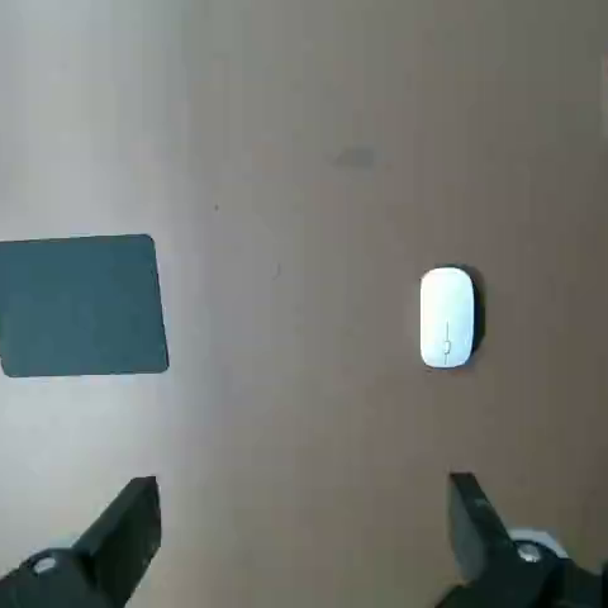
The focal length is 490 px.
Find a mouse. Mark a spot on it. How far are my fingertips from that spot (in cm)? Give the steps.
Where the fingertips would meet: pixel (307, 478), depth ≈ 15.6 cm
Mouse: pixel (447, 288), depth ≈ 53.4 cm
Forward = object depth − fingertip depth = 53.4 − 15.6 = 37.8 cm
Right of the fingertips ≈ 13.1 cm
Down from the fingertips ≈ -7.4 cm
Total distance = √(forward² + right² + down²) = √(37.8² + 13.1² + (-7.4)²) = 40.7 cm
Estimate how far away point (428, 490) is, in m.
0.59
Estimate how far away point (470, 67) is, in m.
0.51
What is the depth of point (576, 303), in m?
0.55
